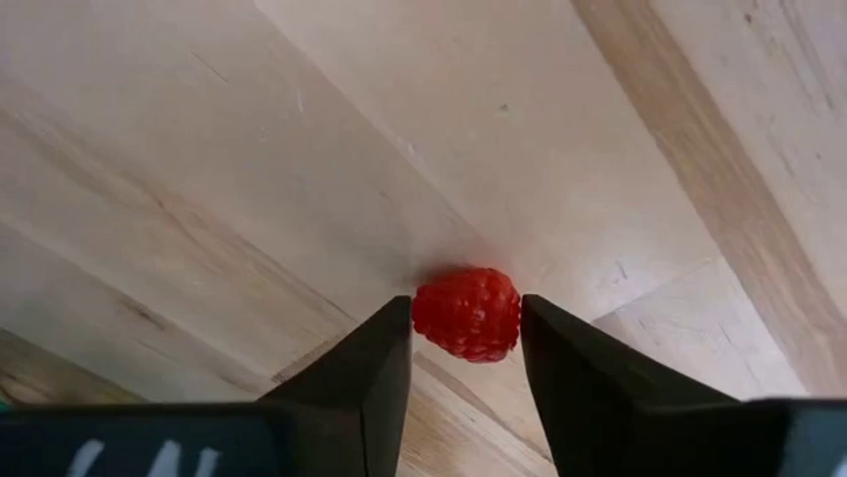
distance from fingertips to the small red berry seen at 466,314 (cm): 0.7
